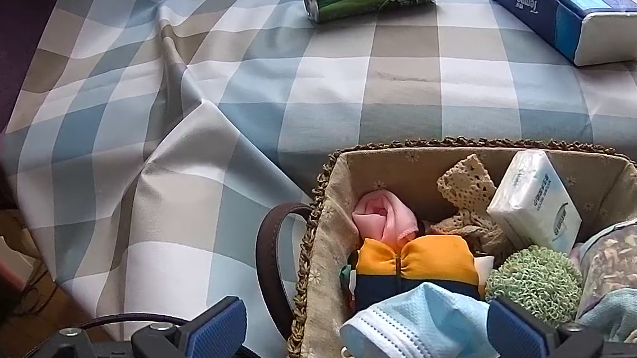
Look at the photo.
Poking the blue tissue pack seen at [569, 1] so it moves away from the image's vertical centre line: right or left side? Left
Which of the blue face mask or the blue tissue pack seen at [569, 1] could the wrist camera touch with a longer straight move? The blue tissue pack
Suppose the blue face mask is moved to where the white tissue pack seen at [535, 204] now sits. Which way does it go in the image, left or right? Right
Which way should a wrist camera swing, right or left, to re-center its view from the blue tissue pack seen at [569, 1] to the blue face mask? Left
